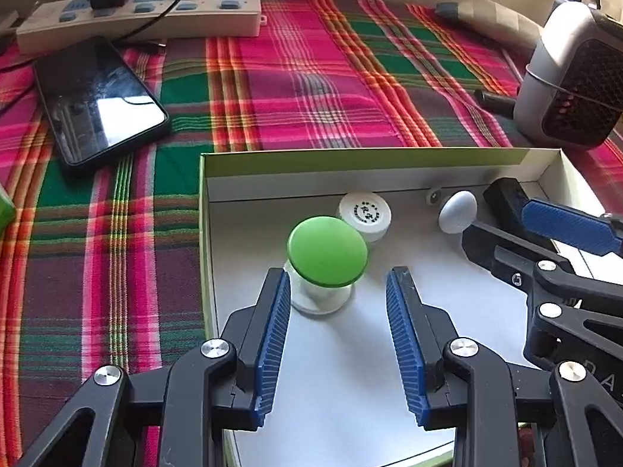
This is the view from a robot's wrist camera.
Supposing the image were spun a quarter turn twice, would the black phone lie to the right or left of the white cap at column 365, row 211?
Right
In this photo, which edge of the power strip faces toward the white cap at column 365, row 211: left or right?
Right
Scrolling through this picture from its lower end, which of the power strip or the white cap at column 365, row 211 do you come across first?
The white cap
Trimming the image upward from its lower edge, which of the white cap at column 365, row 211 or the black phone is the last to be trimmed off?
The black phone
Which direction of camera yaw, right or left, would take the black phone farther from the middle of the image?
Right
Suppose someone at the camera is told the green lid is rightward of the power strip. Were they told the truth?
Yes
